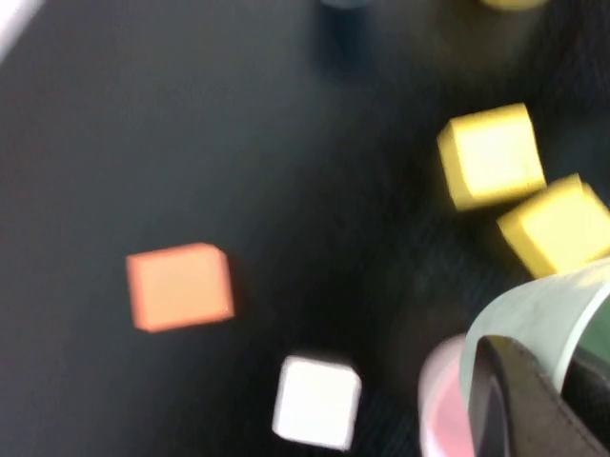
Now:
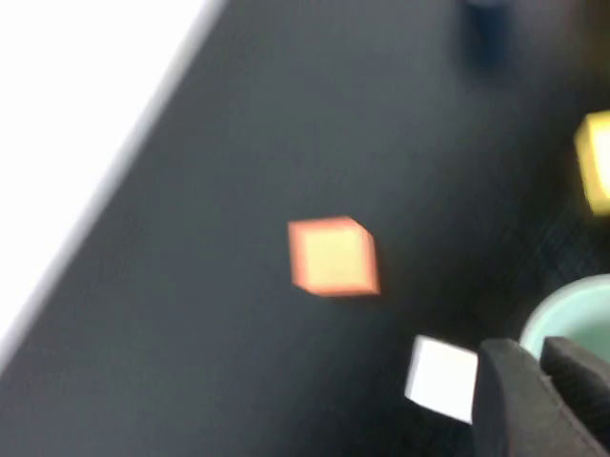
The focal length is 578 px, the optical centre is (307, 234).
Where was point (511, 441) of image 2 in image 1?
on the gripper
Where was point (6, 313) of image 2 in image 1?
out of view
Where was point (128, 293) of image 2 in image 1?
out of view
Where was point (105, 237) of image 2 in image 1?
out of view
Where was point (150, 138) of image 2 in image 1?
out of view
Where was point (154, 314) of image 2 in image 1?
out of view
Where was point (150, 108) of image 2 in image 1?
out of view
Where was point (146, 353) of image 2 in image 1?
out of view
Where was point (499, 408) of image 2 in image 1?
on the gripper
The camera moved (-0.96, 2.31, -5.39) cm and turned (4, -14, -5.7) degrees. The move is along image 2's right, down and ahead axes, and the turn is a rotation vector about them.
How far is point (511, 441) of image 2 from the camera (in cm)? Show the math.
Same point in image 1: it moves with the camera, so can't triangulate
Estimated depth ~ 7.5 cm
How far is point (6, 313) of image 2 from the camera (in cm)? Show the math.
Same point in image 1: out of view, so can't triangulate
Estimated depth ~ 42.3 cm
